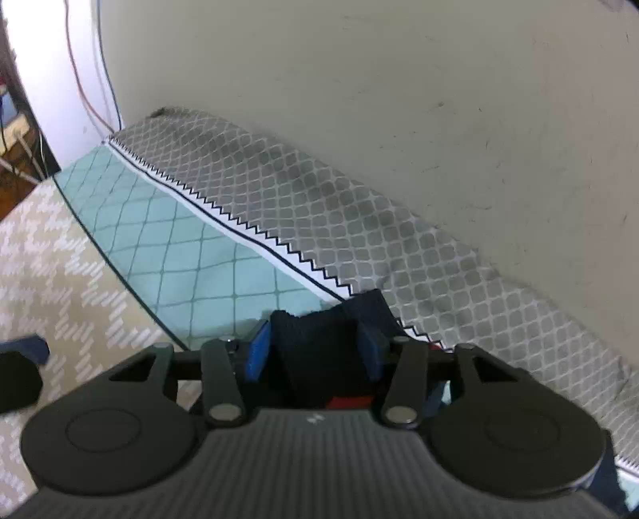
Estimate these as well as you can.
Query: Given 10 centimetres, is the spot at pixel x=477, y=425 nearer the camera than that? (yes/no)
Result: yes
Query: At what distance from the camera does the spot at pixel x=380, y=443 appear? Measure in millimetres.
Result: 52 millimetres
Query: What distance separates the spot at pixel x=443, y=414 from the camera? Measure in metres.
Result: 0.059 metres
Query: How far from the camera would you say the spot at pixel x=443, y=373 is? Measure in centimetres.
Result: 9.0 centimetres
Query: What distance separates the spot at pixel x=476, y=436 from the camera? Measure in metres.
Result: 0.050 metres
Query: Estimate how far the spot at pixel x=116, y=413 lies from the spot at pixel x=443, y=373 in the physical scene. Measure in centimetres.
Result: 9.6 centimetres
